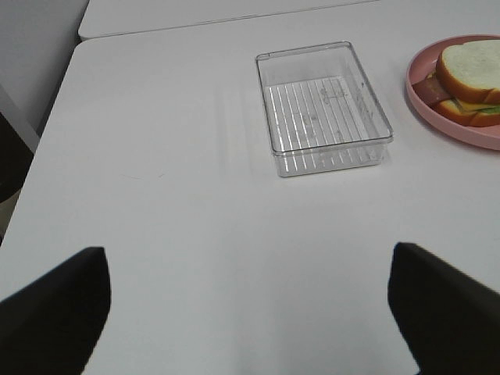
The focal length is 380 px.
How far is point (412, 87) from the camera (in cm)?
50.2
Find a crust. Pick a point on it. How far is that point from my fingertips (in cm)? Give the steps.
Where the fingertips would meet: at (248, 271), depth ≈ 12.1 cm
Crust: at (462, 91), depth ≈ 45.4 cm
Ahead = object depth - fingertip depth = 45.4 - 12.1 = 33.3 cm
Right of the fingertips ≈ 25.0 cm
Down from the fingertips ≈ -12.3 cm
Distance = sqrt(ahead^2 + right^2 + down^2) = sqrt(33.3^2 + 25.0^2 + (-12.3)^2) = 43.4 cm
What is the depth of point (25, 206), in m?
0.466
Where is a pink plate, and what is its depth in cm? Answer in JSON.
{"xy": [483, 137], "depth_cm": 42.6}
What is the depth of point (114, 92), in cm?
59.4
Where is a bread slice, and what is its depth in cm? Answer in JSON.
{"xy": [467, 66], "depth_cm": 46.6}
